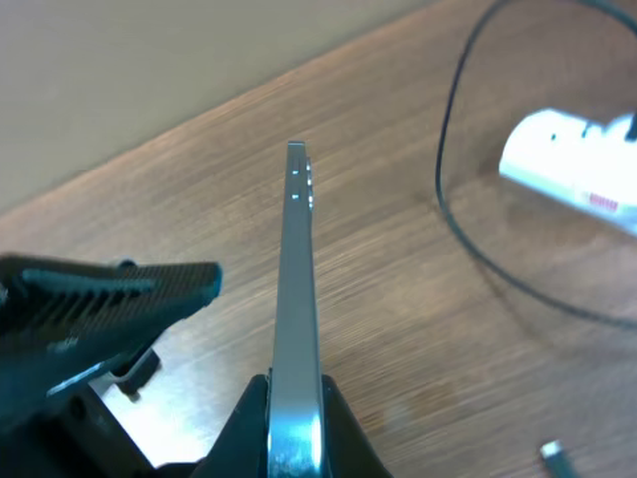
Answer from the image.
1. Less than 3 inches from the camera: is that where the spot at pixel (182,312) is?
no
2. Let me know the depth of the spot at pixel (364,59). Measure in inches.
19.1 inches
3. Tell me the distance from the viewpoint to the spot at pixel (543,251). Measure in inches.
13.5 inches
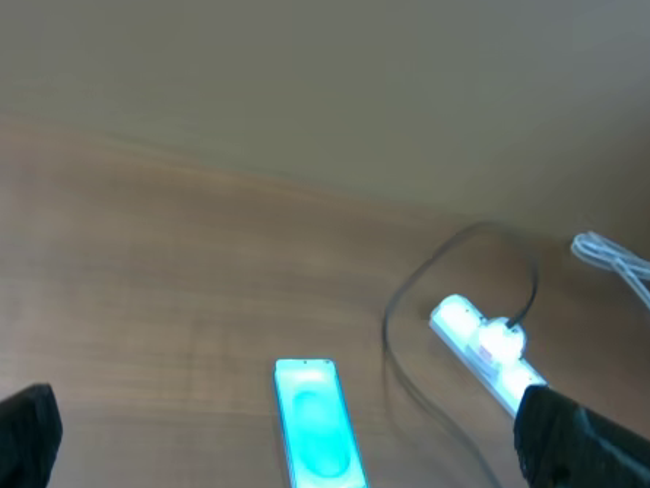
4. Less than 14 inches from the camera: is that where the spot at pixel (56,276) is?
no
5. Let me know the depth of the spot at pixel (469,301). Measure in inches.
27.5 inches
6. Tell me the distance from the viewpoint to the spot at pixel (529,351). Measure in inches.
26.3 inches
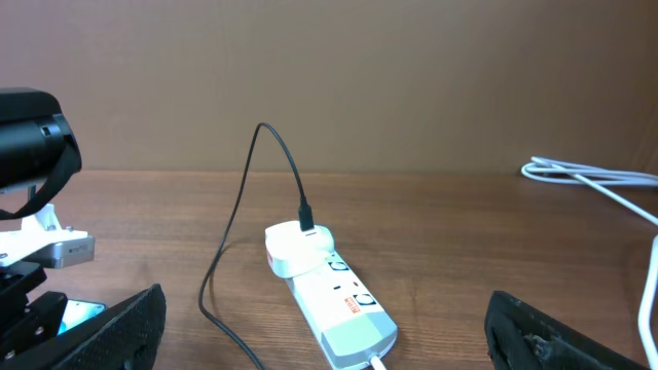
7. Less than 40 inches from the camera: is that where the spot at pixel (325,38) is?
yes
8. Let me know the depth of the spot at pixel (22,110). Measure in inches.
8.5 inches
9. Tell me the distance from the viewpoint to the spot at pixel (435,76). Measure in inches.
22.1 inches
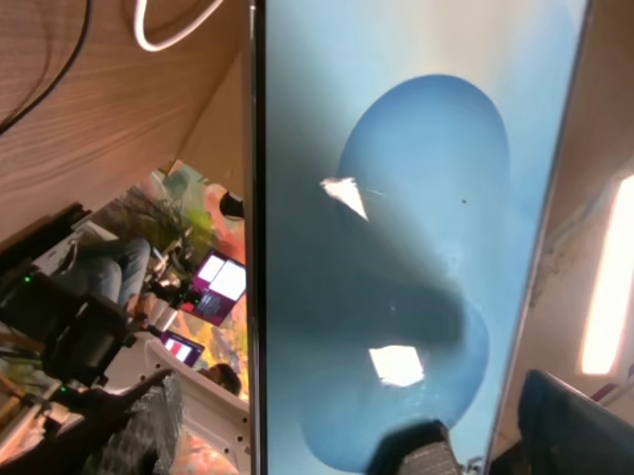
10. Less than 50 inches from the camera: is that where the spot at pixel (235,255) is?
no
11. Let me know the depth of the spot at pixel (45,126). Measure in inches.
15.4 inches
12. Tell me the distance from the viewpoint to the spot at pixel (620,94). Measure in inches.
31.6 inches
